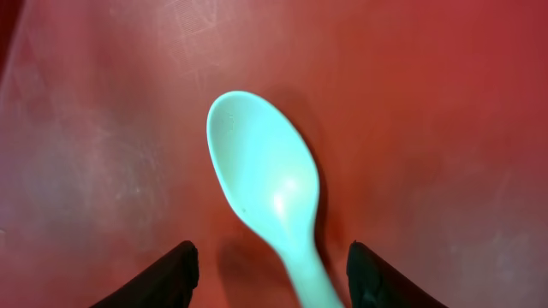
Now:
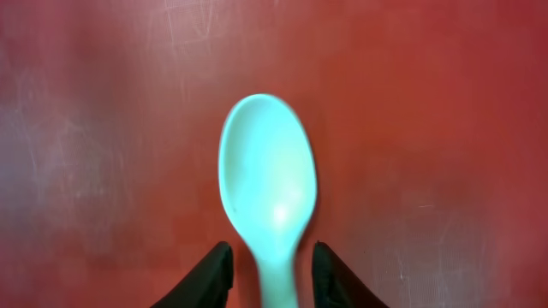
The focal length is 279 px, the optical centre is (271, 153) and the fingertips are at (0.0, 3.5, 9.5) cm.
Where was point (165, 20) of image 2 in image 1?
[173, 15]
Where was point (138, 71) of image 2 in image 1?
[154, 70]
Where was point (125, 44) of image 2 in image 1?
[138, 46]
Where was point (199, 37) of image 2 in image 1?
[206, 26]
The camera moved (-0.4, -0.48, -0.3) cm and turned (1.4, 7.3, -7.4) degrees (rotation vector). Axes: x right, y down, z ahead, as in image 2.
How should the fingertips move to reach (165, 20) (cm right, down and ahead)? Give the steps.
Match in image 1: (173, 15)
Lens distortion: small
With the camera's turn undone = (173, 15) rotated by (-1.4, -7.3, 7.4) degrees = (152, 2)
Disparity in y = 2 − 20 = -18 px
Pixels from centre = 2 − 153 = -151 px
Depth = (focal length × move down − pixels from centre × move ahead) / disparity = (279 × (-0.48) − (-151) × (-0.3)) / (-18) = (-133.92 − 45.3) / (-18) = -179.22 / (-18) = 10.0 cm
Right of the camera = (x − centre x) × depth / focal length = (165 − 271) × 10.0 / 279 = -3.8 cm
Down from the camera = (y − centre y) × depth / focal length = (20 − 153) × 10.0 / 279 = -4.8 cm
Offset = (right, down, depth) − fingertips = (-3.8, -4.8, 10.0) − (0.0, 3.5, 9.5) = (-3.8, -8.3, 0.5) cm
Would the fingertips close on that exact spot? no
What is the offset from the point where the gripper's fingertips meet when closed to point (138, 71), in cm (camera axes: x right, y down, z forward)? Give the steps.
Match in image 1: (154, 70)
Lens distortion: small
With the camera's turn undone = (154, 70) rotated by (-1.4, -7.3, 7.4) degrees = (123, 55)
Disparity in y = 55 − 71 = -16 px
Pixels from centre = 55 − 153 = -98 px
Depth = (focal length × move down − pixels from centre × move ahead) / disparity = (279 × (-0.48) − (-98) × (-0.3)) / (-16) = (-133.92 − 29.4) / (-16) = -163.32 / (-16) = 10.2 cm
Right of the camera = (x − centre x) × depth / focal length = (138 − 271) × 10.2 / 279 = -4.9 cm
Down from the camera = (y − centre y) × depth / focal length = (71 − 153) × 10.2 / 279 = -3.0 cm
Offset = (right, down, depth) − fingertips = (-4.9, -3.0, 10.2) − (0.0, 3.5, 9.5) = (-4.9, -6.5, 0.7) cm
Would the fingertips close on that exact spot? no
